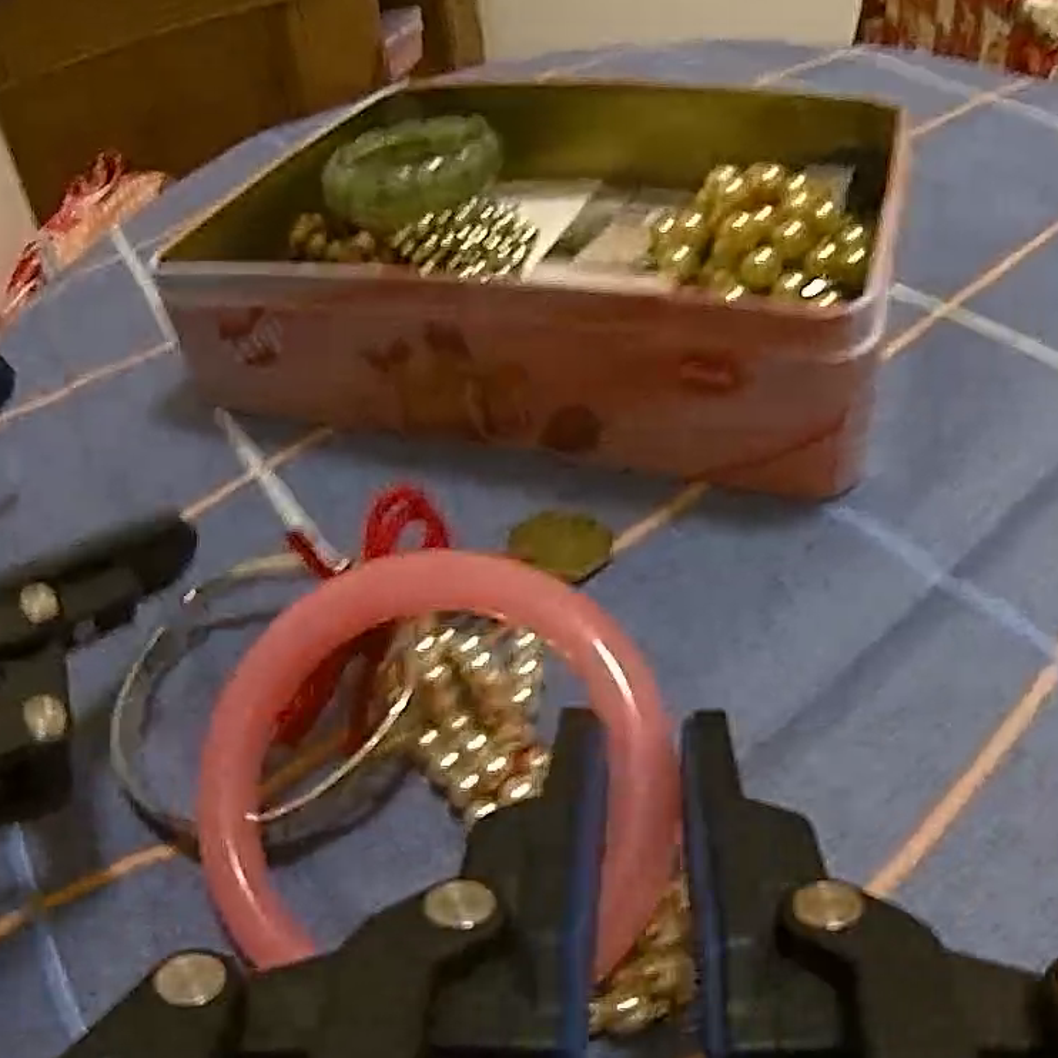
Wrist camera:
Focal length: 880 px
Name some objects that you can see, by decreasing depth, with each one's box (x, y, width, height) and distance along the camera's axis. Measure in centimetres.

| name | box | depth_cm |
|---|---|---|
| bronze coin | [508, 509, 107, 76] | 18.6 |
| cardboard box | [154, 81, 753, 417] | 18.5 |
| red string | [274, 483, 177, 264] | 18.4 |
| pearl bead necklace | [379, 617, 317, 420] | 15.1 |
| silver bangle | [110, 553, 304, 304] | 14.2 |

